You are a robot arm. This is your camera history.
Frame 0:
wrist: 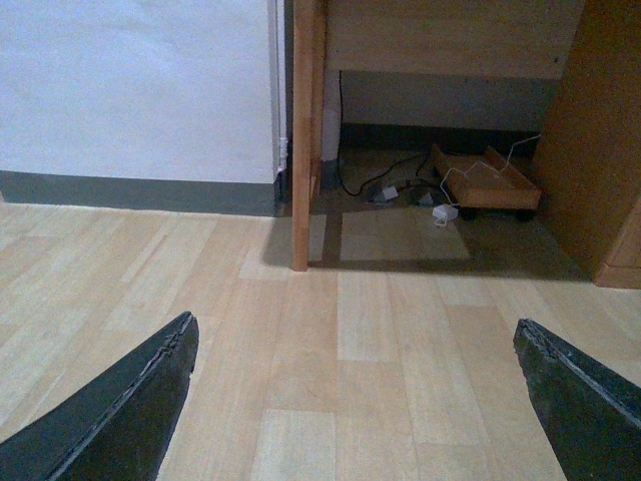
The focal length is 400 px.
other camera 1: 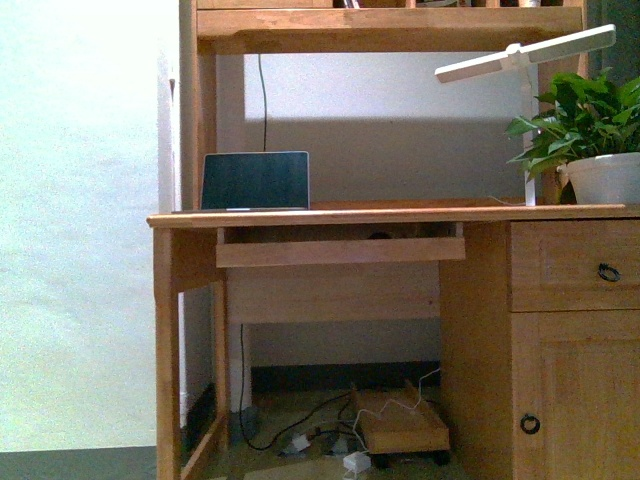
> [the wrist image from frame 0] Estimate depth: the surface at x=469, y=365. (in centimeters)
75.9 centimetres
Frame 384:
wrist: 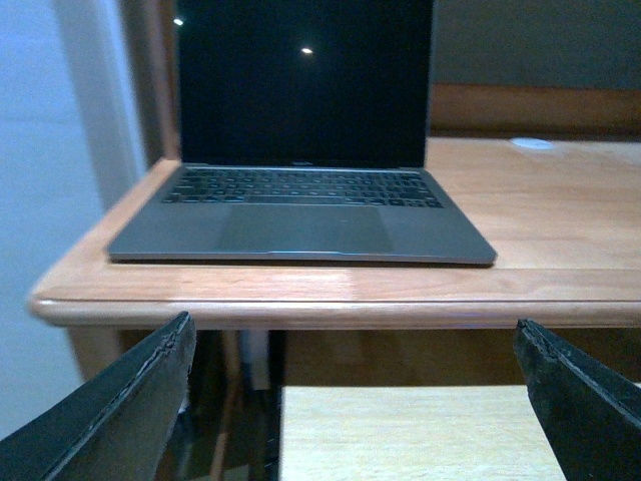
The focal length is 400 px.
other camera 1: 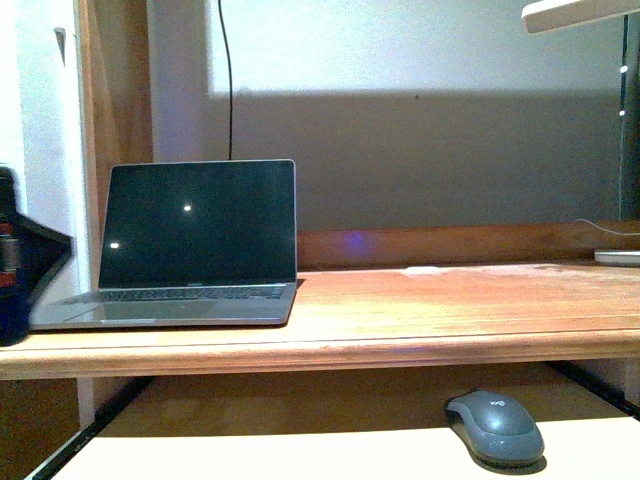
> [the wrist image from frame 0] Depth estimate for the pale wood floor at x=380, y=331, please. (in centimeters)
83.5 centimetres
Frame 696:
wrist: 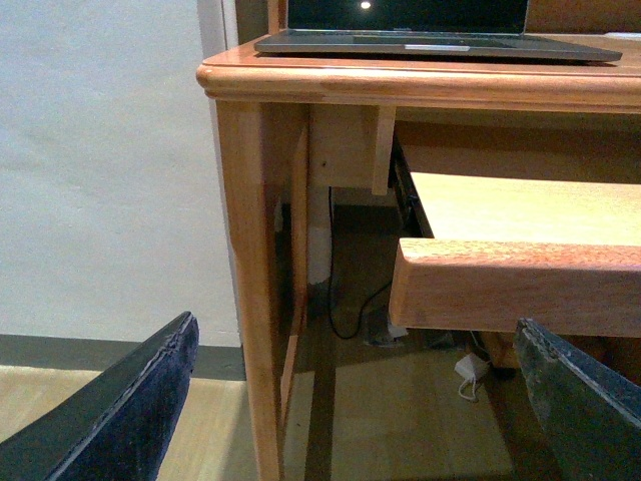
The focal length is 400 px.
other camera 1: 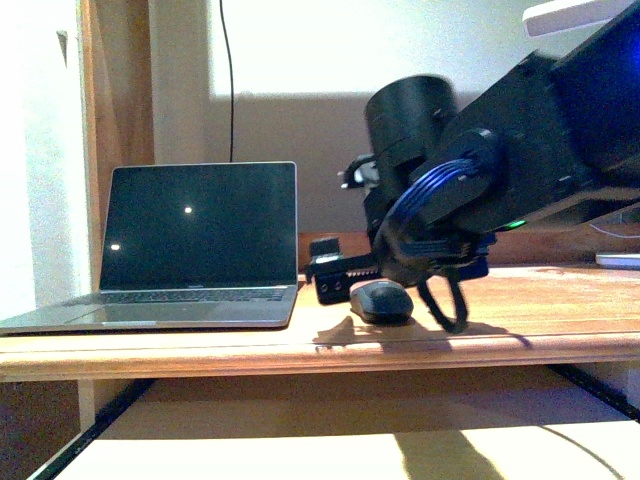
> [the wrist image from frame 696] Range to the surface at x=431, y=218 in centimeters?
26.2 centimetres
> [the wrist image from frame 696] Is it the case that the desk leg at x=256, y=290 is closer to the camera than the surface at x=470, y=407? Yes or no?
yes
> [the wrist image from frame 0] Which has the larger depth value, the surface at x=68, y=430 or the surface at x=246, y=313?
the surface at x=246, y=313
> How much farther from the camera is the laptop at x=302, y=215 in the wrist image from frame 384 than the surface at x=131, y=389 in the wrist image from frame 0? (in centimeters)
29.8 centimetres
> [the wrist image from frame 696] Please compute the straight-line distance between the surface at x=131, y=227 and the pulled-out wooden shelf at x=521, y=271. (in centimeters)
69.4 centimetres
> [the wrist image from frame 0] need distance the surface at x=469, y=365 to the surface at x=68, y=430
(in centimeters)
79.3 centimetres
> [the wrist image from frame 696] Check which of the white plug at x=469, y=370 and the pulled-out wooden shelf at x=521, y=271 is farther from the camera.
the white plug
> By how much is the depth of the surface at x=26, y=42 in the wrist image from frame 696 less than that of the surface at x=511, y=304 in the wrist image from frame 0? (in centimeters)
34.4 centimetres
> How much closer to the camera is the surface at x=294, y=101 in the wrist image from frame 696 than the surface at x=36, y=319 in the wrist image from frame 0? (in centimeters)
53.8 centimetres
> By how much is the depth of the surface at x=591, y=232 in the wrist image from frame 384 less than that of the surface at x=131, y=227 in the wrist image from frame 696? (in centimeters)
33.8 centimetres
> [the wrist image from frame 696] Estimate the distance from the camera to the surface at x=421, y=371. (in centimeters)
97.9 centimetres
